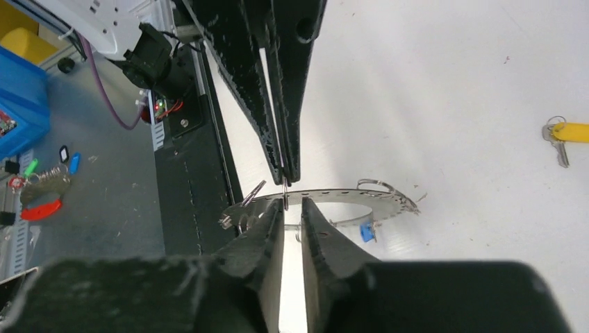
Because of the yellow key at (571, 132), which side of the frame is the safe lane, left or right?
left

To get the yellow key at (571, 132) more centred, should the arm rotate the camera a bit right?
yes

